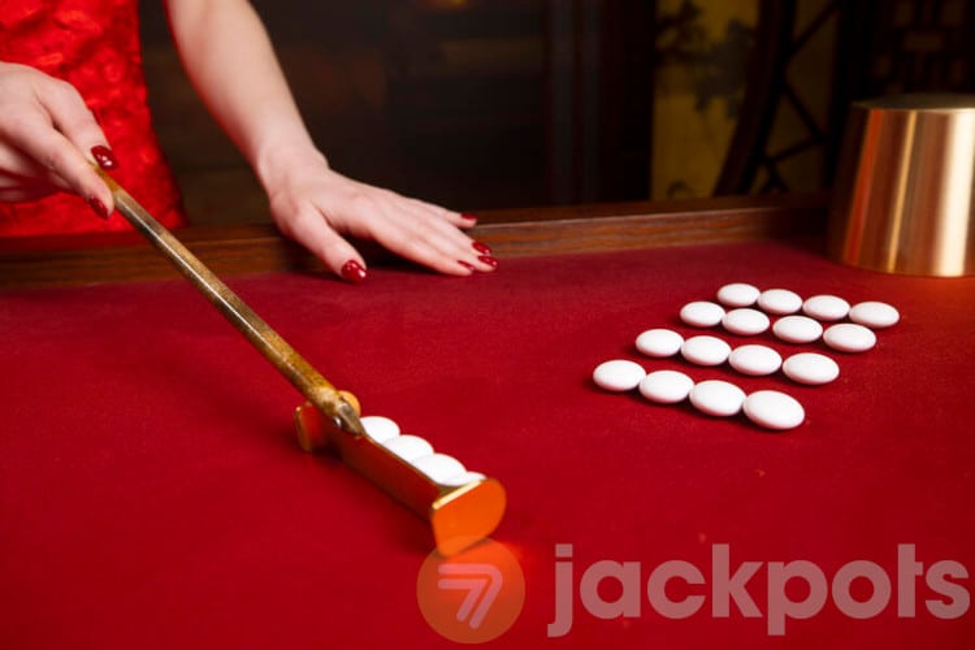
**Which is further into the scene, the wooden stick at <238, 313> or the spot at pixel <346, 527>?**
The wooden stick at <238, 313>.

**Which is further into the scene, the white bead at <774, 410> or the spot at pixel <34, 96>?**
The spot at pixel <34, 96>.

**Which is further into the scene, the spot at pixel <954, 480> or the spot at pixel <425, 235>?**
The spot at pixel <425, 235>.

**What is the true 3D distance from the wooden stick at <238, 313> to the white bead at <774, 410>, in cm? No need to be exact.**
Approximately 27 cm.

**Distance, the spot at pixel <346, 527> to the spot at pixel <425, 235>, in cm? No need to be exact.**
Approximately 35 cm.

